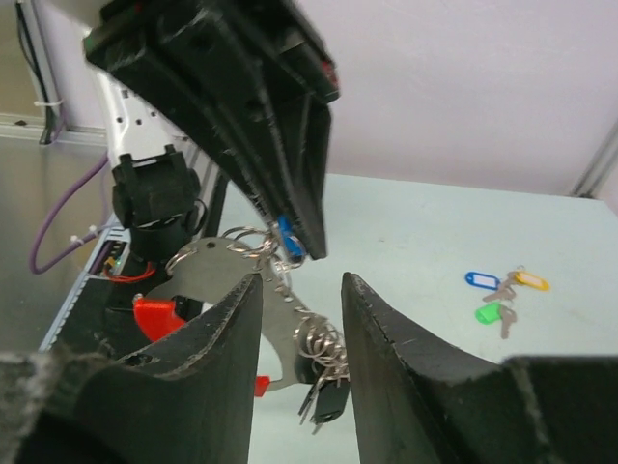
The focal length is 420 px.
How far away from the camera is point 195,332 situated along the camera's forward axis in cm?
9.0

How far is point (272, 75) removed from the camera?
0.179 m

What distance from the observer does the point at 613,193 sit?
0.788 metres

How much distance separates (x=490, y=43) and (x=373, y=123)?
225mm

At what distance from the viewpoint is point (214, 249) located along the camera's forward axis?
0.642 ft

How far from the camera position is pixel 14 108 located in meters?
0.748

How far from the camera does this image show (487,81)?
0.716 metres

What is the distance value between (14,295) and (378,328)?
0.513m

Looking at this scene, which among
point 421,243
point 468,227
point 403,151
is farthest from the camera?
point 403,151

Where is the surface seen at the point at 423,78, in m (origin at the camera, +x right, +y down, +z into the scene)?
(0.196, -0.262, 0.712)

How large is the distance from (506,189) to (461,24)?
1.179 feet

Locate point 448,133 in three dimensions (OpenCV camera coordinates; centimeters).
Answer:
(26.1, -18.3, 77.9)

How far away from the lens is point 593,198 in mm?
833

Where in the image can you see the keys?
(323, 385)

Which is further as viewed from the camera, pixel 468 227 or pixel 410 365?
pixel 468 227

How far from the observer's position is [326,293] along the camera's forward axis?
1.730ft

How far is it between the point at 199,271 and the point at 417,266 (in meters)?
0.442

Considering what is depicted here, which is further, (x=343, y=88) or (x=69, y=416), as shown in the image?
(x=343, y=88)
